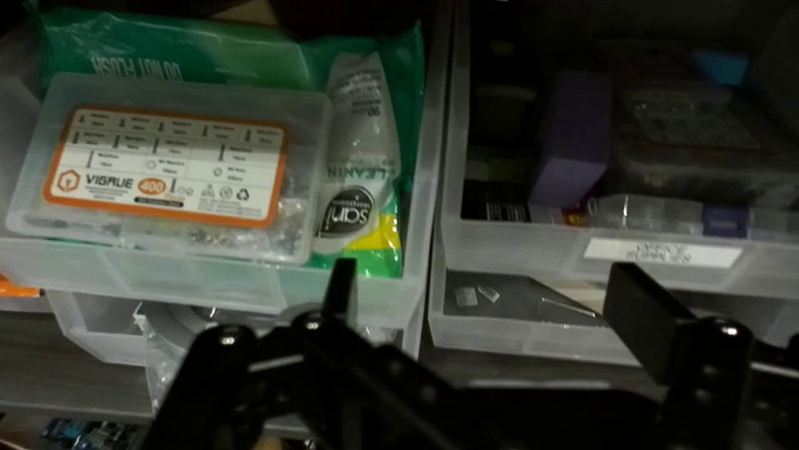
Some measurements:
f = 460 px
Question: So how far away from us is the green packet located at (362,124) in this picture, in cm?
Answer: 27.8 centimeters

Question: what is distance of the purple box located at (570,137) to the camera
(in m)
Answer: 0.322 meters

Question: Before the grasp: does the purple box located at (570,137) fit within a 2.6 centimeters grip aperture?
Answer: nope

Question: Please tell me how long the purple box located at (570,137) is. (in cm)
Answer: 10.5 centimeters

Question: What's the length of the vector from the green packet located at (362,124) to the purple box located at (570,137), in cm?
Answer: 14.9 centimeters

